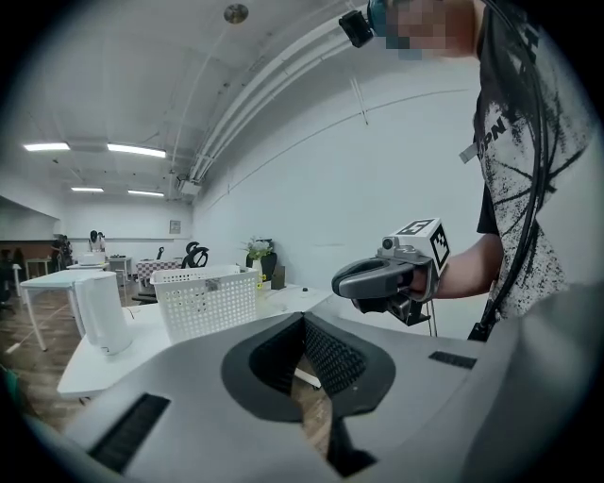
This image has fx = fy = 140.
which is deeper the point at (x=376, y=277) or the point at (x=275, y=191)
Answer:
the point at (x=275, y=191)
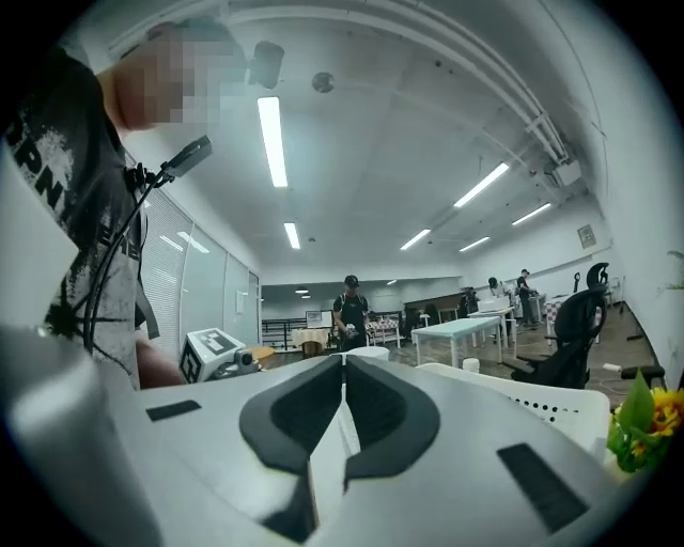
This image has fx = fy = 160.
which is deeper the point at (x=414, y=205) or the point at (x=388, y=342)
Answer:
the point at (x=388, y=342)
